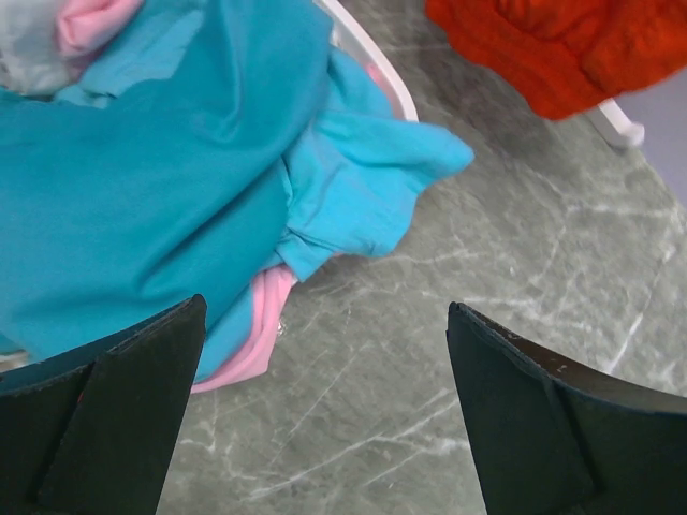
Right or left: which way to slide the gripper toward the teal cloth near (144, 203)?
Left
L/R offset to the white basket near (349, 37) from the tips?
Right: 0.8 cm
Still short of the teal cloth near (144, 203) after the jaws advance 4 cm straight ahead? Yes or no?
Yes
